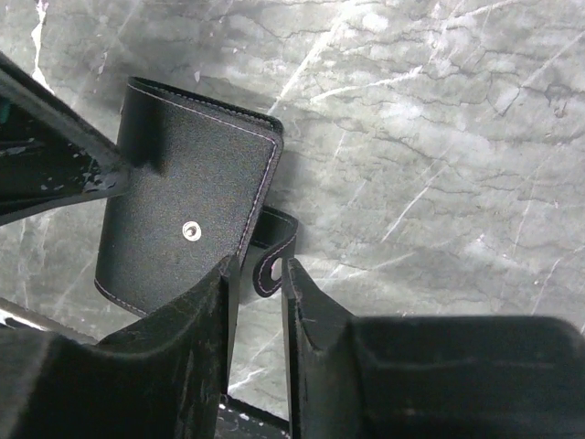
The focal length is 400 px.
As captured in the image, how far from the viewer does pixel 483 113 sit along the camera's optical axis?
0.166 metres

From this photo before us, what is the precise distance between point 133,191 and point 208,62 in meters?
0.068

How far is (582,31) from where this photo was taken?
6.00 inches

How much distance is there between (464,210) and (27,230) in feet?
0.758

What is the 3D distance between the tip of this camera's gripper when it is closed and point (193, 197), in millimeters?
50

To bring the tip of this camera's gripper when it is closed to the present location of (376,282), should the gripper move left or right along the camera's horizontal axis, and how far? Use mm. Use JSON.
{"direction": "right", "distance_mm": 53}

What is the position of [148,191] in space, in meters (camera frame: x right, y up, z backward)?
(-0.066, 0.013, -0.179)

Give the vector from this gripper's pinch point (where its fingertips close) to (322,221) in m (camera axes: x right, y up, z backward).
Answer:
(0.026, 0.017, -0.041)

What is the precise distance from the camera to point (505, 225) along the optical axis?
0.579ft

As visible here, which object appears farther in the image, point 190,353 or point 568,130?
point 568,130

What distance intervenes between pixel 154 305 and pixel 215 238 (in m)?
0.050

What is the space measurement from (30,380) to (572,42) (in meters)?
0.195

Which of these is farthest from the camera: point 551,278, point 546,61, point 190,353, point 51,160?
point 551,278

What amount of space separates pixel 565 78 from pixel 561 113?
0.013 metres

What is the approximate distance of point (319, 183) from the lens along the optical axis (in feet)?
0.606

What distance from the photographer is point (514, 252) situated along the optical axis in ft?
0.588

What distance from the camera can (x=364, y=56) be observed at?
0.167m

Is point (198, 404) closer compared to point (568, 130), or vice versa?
point (198, 404)

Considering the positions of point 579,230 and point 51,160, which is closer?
point 51,160

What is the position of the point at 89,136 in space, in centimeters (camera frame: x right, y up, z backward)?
(-7.0, 2.8, -13.2)

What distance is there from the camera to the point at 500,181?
172 mm

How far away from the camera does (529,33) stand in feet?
0.509

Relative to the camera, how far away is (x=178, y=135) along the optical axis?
16.9 centimetres

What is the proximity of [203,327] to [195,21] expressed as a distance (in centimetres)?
14.6

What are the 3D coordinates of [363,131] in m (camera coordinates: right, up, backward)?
(0.031, 0.039, -0.175)

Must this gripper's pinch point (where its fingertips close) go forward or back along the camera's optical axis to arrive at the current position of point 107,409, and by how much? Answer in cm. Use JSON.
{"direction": "back", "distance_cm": 10.6}

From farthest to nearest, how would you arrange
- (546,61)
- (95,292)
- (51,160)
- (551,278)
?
(95,292)
(551,278)
(546,61)
(51,160)
